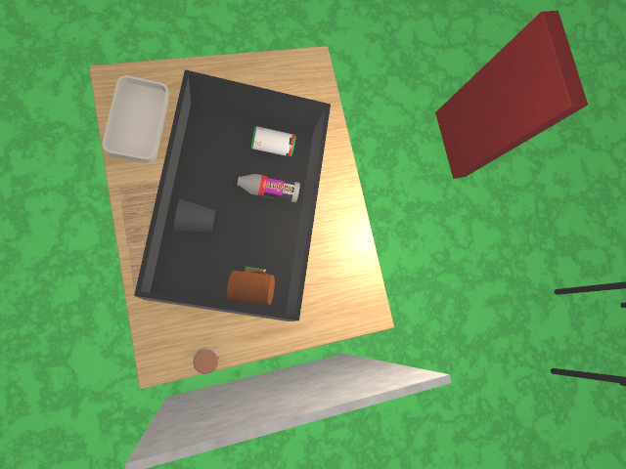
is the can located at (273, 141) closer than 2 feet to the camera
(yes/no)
No.
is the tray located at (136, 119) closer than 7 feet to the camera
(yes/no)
Yes.
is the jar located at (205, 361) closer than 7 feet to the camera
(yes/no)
Yes.
